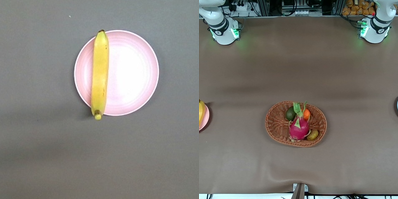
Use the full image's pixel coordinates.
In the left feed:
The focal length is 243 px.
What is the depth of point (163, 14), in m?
0.559
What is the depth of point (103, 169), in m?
0.640
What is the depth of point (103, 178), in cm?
64.5
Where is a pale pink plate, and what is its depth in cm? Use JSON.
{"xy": [130, 72], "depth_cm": 58.0}
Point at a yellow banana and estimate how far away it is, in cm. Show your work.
Pixel: (100, 72)
Opposite edges: (98, 119), (102, 30)
Size in the image = √((102 - 98)² + (119 - 30)²) = 89 px
Actual size ≈ 18.8 cm
Depth = focal length × actual size / size in the image = 243 × 18.8 / 89 = 51.3 cm
